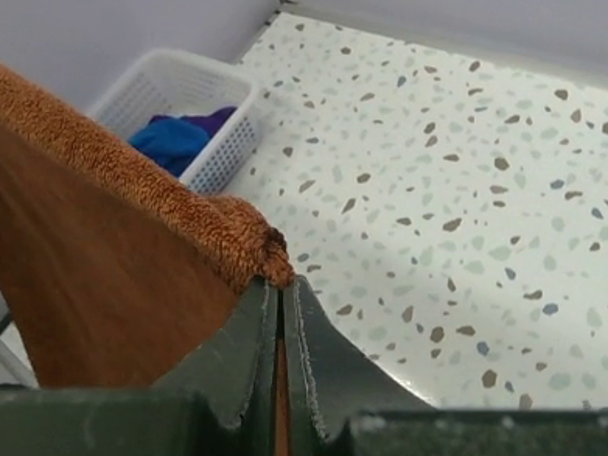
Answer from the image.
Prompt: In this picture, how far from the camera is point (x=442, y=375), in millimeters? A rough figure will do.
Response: 645

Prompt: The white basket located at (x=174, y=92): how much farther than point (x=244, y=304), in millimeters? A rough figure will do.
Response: 872

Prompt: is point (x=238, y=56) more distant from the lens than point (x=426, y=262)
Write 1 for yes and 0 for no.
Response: 1

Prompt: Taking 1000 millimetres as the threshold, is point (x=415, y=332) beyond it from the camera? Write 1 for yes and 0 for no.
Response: 0

